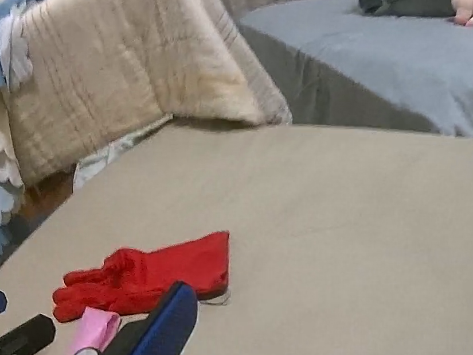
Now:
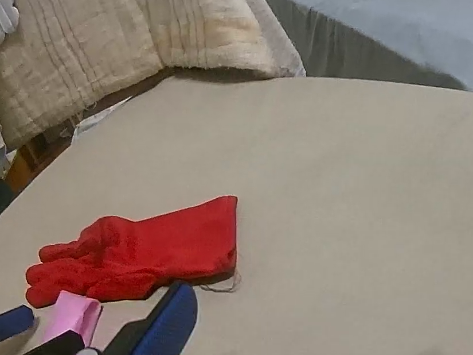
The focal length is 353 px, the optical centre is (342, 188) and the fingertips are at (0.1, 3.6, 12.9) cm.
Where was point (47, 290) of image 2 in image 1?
[73, 307]
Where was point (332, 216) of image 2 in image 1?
[305, 246]
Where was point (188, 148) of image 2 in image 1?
[187, 191]
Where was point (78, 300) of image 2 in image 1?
[101, 314]
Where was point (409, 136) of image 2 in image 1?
[371, 177]
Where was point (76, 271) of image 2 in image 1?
[99, 291]
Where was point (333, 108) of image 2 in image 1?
[309, 155]
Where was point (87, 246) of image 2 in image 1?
[108, 272]
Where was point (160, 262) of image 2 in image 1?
[166, 283]
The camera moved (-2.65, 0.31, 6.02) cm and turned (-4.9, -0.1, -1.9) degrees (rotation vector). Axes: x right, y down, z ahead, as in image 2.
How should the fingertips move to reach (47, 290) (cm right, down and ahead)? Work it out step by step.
Same point in image 1: (73, 307)
Lens distortion: too large to triangulate
Depth ≈ 19.4 cm
Right of the camera ≈ -23.0 cm
Down from the camera ≈ 8.0 cm
Offset = (right, down, depth) − fingertips = (-23.0, 8.0, 19.4) − (0.1, 3.6, 12.9) = (-23.1, 4.4, 6.5) cm
Between the fingers? no
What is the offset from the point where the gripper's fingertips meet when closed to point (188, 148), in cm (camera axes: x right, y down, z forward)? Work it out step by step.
Same point in image 1: (187, 191)
Lens distortion: too large to triangulate
Depth ≈ 32.2 cm
Right of the camera ≈ -15.1 cm
Down from the camera ≈ -3.9 cm
Offset = (right, down, depth) − fingertips = (-15.1, -3.9, 32.2) − (0.1, 3.6, 12.9) = (-15.2, -7.5, 19.3) cm
Between the fingers? no
